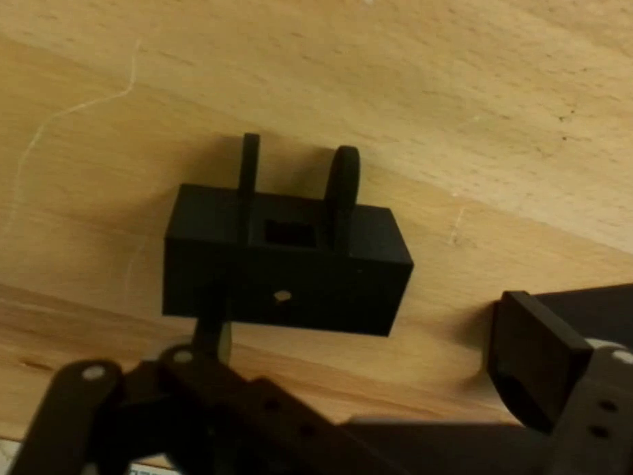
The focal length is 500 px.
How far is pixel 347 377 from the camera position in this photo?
0.775 feet

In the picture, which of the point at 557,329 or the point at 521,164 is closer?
the point at 557,329

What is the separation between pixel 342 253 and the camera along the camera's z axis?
0.502ft

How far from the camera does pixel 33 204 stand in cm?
17.1

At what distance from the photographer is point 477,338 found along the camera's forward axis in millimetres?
227

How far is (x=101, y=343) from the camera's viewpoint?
0.212 meters

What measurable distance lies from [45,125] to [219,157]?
0.057 meters

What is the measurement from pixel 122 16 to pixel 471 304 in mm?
169

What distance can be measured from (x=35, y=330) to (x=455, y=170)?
0.182 meters

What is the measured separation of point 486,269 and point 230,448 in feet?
0.466

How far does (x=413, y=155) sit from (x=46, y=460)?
5.46 inches

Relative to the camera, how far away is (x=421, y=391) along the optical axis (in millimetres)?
246

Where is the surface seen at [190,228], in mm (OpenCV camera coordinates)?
(-38, -3, 149)

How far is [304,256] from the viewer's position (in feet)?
0.498

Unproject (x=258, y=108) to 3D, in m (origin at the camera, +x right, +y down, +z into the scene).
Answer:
(-0.019, -0.041, 0.160)

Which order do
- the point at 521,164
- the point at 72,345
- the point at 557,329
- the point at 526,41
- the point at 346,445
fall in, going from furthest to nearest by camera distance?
the point at 72,345 → the point at 521,164 → the point at 526,41 → the point at 557,329 → the point at 346,445

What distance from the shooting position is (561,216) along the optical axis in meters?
0.194

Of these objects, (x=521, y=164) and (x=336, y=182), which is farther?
(x=521, y=164)

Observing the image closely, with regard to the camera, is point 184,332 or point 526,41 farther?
point 184,332

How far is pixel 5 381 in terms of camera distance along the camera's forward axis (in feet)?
0.725

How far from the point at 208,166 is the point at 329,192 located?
0.140 ft

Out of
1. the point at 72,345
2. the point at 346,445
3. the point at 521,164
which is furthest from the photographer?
the point at 72,345

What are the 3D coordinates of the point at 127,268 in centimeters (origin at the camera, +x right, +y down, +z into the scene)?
(-7.4, 1.2, 19.0)
